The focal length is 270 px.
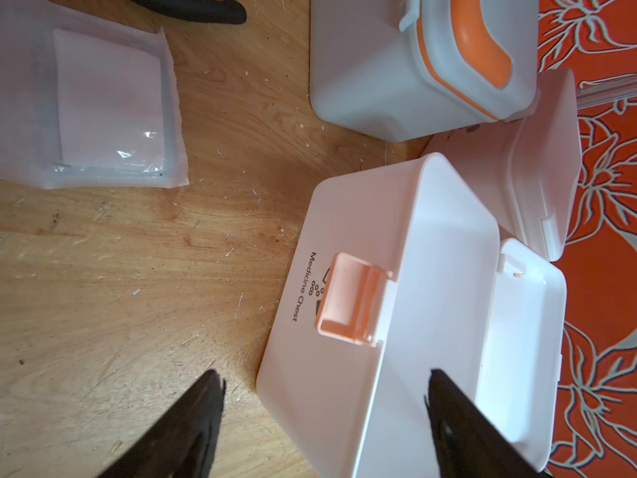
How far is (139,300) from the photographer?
7.38 inches

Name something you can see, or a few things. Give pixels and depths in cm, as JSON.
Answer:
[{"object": "gauze", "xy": [64, 103], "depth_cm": 15.8}]

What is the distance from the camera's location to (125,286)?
183 mm

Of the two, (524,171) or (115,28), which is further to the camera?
(524,171)

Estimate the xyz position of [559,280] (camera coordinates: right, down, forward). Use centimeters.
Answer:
(28.6, 4.6, 31.0)

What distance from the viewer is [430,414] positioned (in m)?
0.092

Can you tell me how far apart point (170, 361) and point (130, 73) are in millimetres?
187

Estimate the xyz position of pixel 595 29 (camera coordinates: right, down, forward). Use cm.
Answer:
(54.3, -38.4, 49.3)

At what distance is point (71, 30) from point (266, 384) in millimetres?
260

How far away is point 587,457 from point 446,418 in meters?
0.869

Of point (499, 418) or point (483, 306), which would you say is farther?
point (499, 418)

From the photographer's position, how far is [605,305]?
0.594 m

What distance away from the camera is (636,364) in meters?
0.550

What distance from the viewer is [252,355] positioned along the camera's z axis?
241mm

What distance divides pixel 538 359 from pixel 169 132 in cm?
43.7

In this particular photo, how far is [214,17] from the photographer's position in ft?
0.647

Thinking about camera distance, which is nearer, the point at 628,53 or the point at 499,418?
the point at 499,418

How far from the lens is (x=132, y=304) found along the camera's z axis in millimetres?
185
